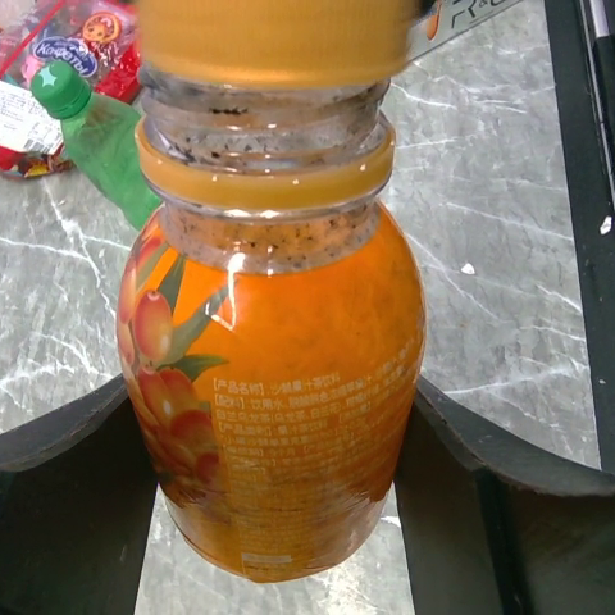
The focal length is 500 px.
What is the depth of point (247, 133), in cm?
6.4
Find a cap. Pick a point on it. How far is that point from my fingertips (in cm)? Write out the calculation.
Where the fingertips would meet: at (282, 370), depth: about 14.9 cm
Cap: at (60, 89), depth: about 30.2 cm
Forward = object depth - fingertip depth = 30.2 - 14.9 = 15.3 cm
Right of the fingertips: about -14.1 cm
Down from the fingertips: about -15.2 cm
Distance = sqrt(forward^2 + right^2 + down^2) = sqrt(15.3^2 + (-14.1)^2 + (-15.2)^2) = 25.8 cm
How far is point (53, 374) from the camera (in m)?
0.416
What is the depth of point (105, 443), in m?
0.096
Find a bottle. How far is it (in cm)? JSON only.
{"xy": [270, 333], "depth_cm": 7.5}
